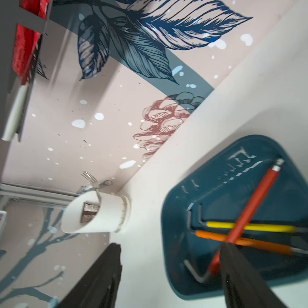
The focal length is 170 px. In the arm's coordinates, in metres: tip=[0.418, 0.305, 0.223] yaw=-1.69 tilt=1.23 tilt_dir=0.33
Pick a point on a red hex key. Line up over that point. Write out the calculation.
Red hex key: at (252, 208)
Where the gripper would land: (302, 261)
Offset right in the picture ~ -0.036 m
Offset up in the picture ~ 0.062 m
Picture right, in the arm's axes = (cos(yaw), sin(yaw)) = (cos(-1.69), sin(-1.69)) = (-0.119, -0.993)
Picture up, in the arm's axes = (-sin(yaw), cos(yaw)) = (0.993, -0.119)
Move = offset right * picture right + offset up * picture up = -0.036 * (-0.119, -0.993) + 0.062 * (0.993, -0.119) = (0.066, 0.028) m
New position = tip + move = (0.418, 0.305) + (0.066, 0.028) = (0.484, 0.333) m
Length of the move = sqrt(0.066**2 + 0.028**2) = 0.072 m
Lined up before the move (within 0.02 m)? 0.072 >= 0.02, so no
